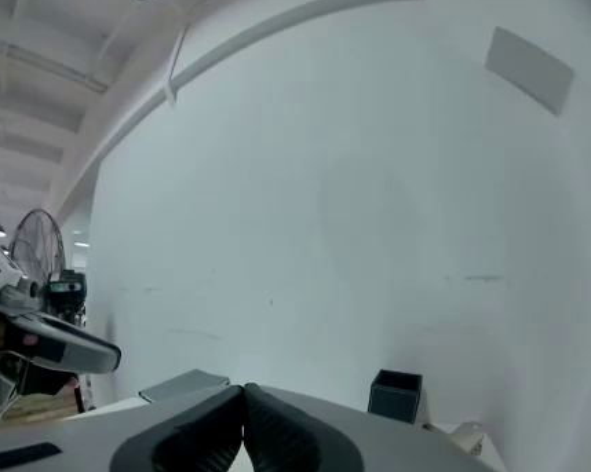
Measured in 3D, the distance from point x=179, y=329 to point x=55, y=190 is 4640 mm.
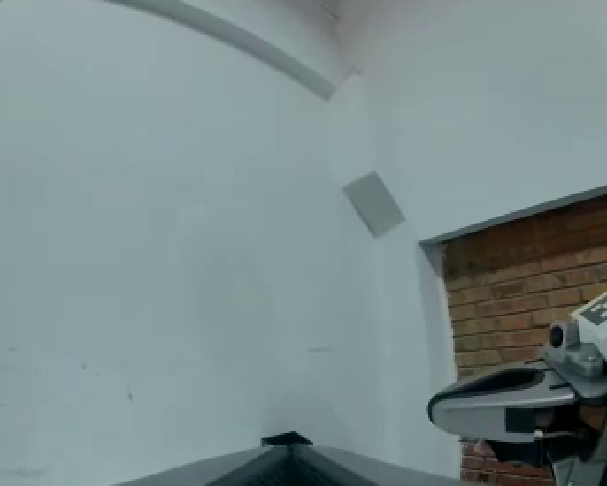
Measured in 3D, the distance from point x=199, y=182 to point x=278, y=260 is 300 mm.
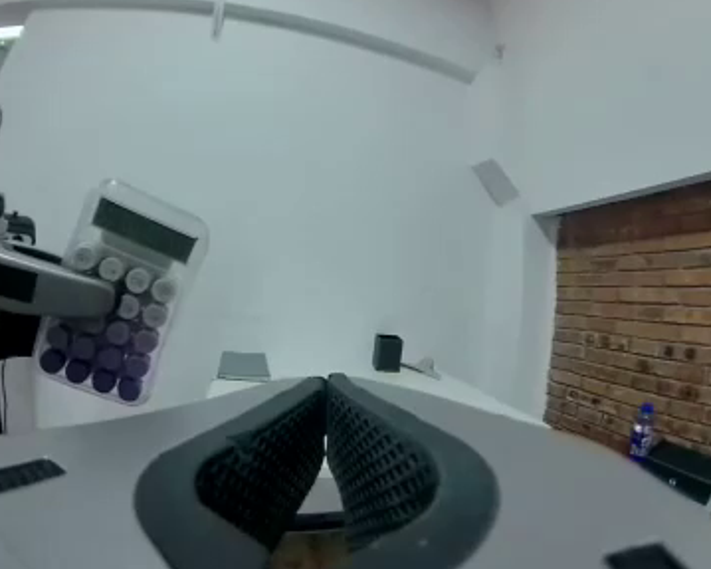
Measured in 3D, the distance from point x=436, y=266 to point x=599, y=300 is 761 mm.
